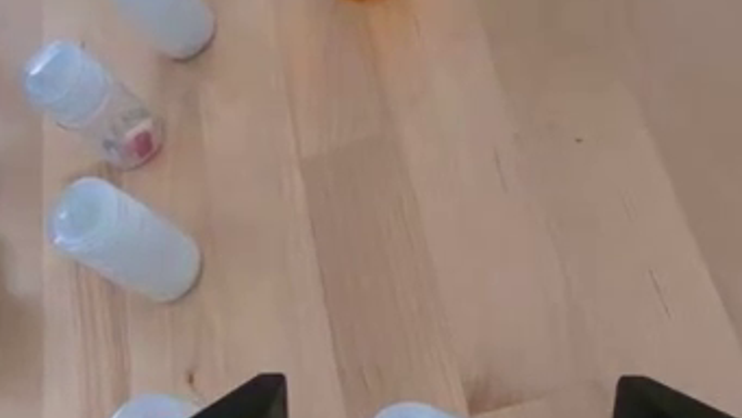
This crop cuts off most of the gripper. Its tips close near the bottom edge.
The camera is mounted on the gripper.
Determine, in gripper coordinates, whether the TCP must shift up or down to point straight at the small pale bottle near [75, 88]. It's up in the gripper's frame.
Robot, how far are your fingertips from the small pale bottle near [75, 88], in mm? The gap is 262 mm.
